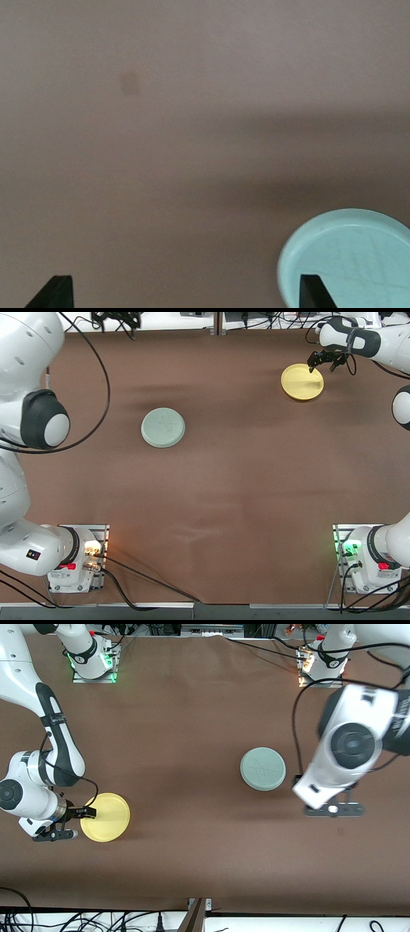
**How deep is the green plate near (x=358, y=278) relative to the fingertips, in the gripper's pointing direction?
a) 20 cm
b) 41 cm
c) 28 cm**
c)

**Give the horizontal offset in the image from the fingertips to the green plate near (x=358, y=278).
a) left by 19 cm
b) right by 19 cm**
b)

